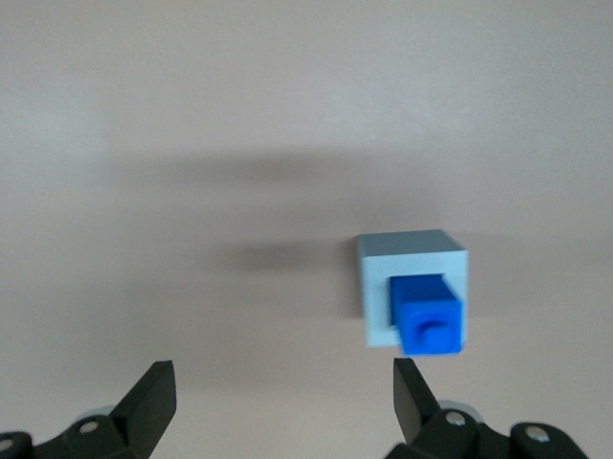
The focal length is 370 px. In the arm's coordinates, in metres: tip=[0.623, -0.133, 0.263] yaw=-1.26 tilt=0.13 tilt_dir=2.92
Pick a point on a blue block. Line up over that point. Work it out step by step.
Blue block: at (426, 310)
Spot straight below the gripper: (317, 221)
Error right in the picture ≈ 0.093 m
Error up in the picture ≈ -0.048 m
Picture right, in the arm's axes = (cos(yaw), sin(yaw)) = (cos(-1.26), sin(-1.26)) = (0.306, -0.952)
Picture up, in the arm's axes = (-sin(yaw), cos(yaw)) = (0.952, 0.306)
Move = error right × picture right + error up × picture up = 0.093 × (0.306, -0.952) + (-0.048) × (0.952, 0.306) = (-0.017, -0.103) m
Target = tip + move = (0.623, -0.133) + (-0.017, -0.103) = (0.606, -0.236) m
Length of the move = √((-0.017)² + (-0.103)²) = 0.104 m
Lined up to begin with (within 0.02 m)? 0.104 ≥ 0.02, so no
